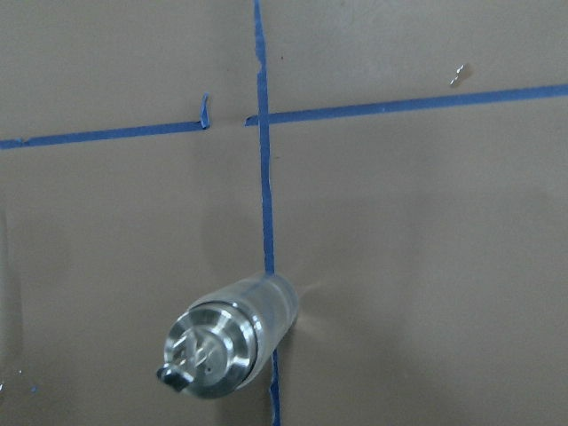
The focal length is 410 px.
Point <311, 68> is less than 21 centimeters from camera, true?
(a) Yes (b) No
b

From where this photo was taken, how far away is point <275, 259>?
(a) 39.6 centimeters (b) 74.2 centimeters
a

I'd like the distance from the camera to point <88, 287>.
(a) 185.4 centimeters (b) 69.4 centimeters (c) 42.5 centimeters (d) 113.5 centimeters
c

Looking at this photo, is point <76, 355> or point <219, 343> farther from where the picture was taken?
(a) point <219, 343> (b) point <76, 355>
b

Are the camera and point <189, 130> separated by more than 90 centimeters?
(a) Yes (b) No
b

